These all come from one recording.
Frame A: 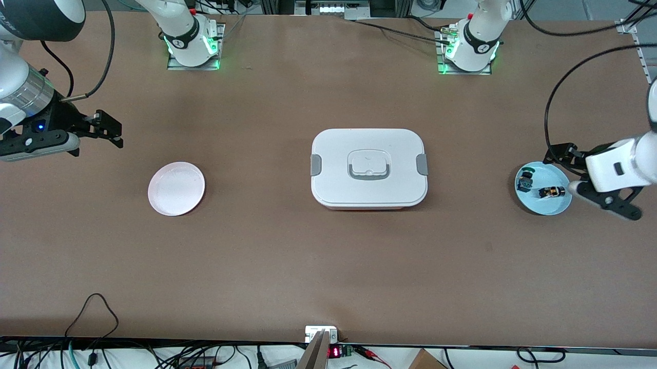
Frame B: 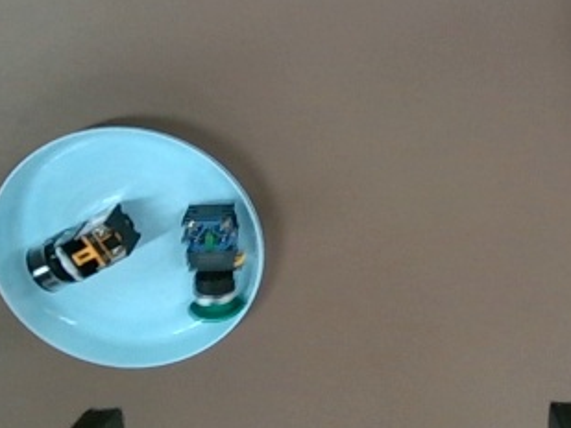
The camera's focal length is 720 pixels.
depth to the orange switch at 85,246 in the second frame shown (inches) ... 19.6
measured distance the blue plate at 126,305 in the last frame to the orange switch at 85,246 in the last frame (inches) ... 3.0
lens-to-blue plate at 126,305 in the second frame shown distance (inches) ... 22.0
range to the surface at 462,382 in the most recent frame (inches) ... 23.0
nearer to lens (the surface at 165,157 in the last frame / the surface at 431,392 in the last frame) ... surface at 165,157 in the last frame
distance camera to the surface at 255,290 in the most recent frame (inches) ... 20.9
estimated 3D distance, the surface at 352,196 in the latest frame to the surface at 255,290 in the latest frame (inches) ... 3.8
